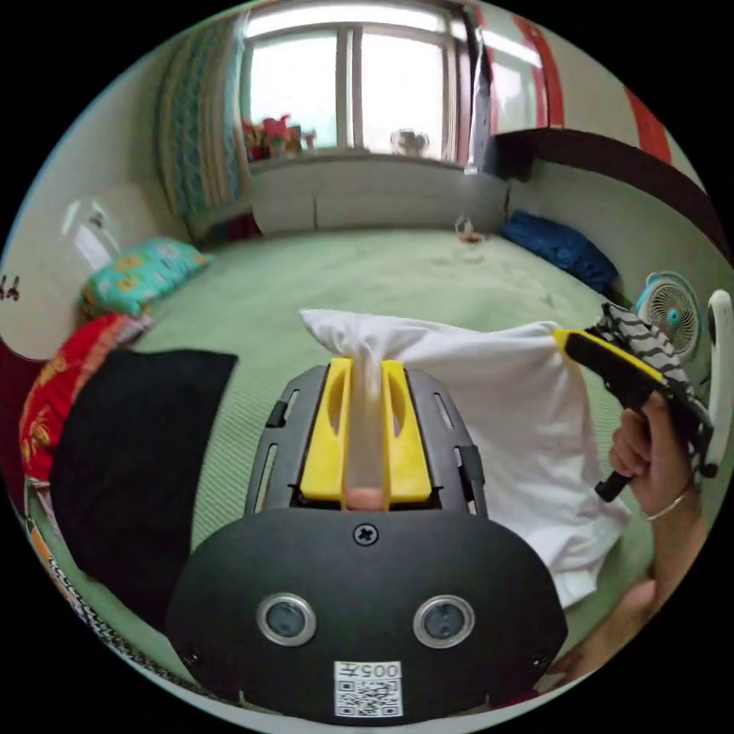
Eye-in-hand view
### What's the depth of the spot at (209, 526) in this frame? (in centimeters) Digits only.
17.6

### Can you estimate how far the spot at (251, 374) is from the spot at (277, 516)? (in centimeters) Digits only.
34.7

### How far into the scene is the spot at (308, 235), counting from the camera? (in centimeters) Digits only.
117.7

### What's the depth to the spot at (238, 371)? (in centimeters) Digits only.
34.3

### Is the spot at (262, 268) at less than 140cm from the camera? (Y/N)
Y

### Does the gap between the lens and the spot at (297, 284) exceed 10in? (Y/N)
Y

